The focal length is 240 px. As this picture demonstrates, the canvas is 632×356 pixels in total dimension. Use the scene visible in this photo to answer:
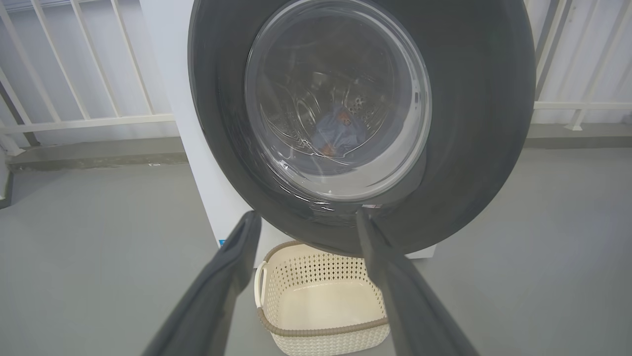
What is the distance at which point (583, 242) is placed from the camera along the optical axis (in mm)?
681

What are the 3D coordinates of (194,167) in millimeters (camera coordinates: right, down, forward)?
(-249, -11, 494)

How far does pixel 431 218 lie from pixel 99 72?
4.266ft

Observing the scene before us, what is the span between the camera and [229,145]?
443 millimetres

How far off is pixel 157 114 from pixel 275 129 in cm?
89.5

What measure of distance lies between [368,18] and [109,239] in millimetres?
953

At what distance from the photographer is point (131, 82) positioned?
39.64 inches

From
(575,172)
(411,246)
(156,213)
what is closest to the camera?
(411,246)

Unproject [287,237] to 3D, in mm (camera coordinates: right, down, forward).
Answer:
(-71, 155, 586)

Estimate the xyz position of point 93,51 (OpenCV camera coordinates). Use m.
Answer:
(-0.887, -0.483, 0.915)

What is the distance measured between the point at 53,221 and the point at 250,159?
0.942 metres

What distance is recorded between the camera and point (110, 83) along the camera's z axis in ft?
3.298

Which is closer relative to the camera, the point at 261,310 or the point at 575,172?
the point at 261,310

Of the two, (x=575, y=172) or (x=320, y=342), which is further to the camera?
(x=575, y=172)

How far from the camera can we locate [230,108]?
0.425m

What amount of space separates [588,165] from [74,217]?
7.259 ft

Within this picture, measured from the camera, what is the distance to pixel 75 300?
58.3cm

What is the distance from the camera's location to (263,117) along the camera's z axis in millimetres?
459

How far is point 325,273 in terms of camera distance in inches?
24.03

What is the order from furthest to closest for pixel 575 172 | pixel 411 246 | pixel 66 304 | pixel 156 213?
pixel 575 172 > pixel 156 213 > pixel 66 304 > pixel 411 246

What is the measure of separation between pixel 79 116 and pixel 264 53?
1206 millimetres

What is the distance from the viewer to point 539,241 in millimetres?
696

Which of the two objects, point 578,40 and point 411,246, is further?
point 578,40
